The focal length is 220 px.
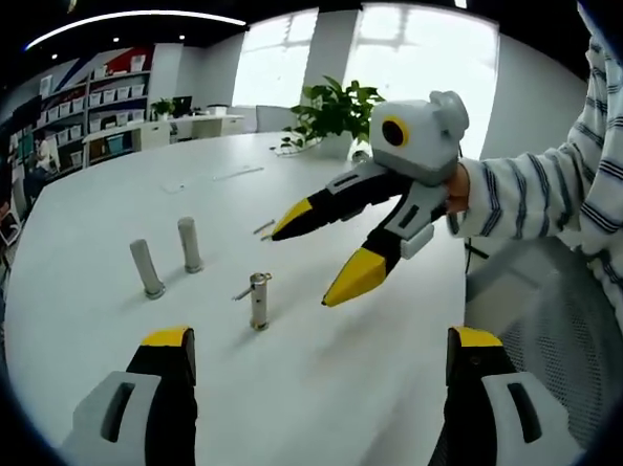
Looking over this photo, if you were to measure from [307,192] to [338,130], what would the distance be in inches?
16.71

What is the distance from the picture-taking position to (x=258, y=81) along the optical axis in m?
3.228

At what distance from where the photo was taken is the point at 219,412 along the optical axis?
0.118 metres

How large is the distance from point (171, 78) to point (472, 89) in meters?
5.668

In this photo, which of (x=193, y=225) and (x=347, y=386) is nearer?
(x=347, y=386)

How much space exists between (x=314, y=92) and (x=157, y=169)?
2.188 feet

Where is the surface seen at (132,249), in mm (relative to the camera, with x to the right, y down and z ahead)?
(-172, 16, 163)

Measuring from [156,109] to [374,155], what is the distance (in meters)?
3.440

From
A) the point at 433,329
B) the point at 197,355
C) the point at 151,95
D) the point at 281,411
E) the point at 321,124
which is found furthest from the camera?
the point at 151,95

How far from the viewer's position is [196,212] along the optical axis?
1.181 ft

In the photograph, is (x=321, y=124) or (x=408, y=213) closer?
(x=408, y=213)

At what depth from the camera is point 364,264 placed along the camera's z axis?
128 millimetres

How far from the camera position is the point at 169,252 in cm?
25.9

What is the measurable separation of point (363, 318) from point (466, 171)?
7.46 inches

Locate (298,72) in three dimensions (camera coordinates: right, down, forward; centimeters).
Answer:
(-21.5, -243.5, 274.4)

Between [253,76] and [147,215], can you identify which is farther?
[253,76]

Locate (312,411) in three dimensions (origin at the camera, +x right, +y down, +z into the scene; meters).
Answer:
(-0.001, 0.141, 0.135)

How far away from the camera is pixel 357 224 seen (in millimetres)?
413

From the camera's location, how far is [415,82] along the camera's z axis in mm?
1871

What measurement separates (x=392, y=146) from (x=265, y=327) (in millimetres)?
202

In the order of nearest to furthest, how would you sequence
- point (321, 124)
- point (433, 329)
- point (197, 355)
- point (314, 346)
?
point (197, 355) → point (314, 346) → point (433, 329) → point (321, 124)

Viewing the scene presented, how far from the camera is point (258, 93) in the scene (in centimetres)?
332.1

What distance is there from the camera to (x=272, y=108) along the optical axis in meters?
1.563
